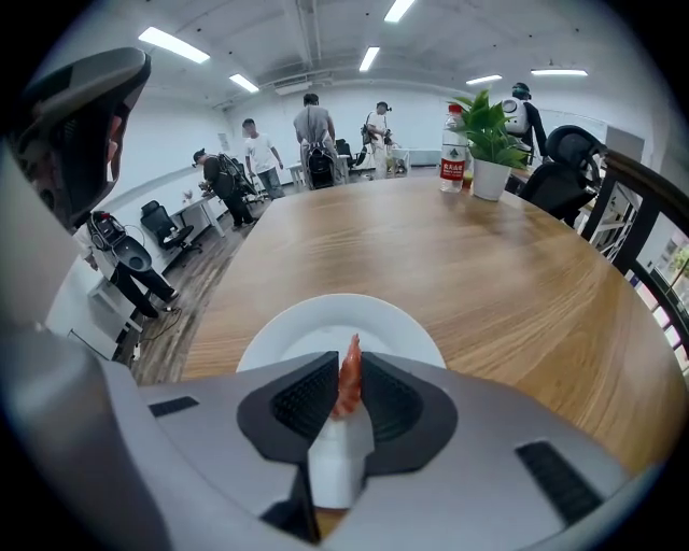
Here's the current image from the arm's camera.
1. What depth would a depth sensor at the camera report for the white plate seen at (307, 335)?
13.0 centimeters
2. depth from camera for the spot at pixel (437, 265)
18.0 centimeters
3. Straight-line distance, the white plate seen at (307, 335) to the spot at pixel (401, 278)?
11.2 centimeters
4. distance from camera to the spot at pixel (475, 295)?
14.0 centimeters
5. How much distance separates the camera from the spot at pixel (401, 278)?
17.3 centimeters
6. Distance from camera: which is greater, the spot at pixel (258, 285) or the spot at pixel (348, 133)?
the spot at pixel (348, 133)
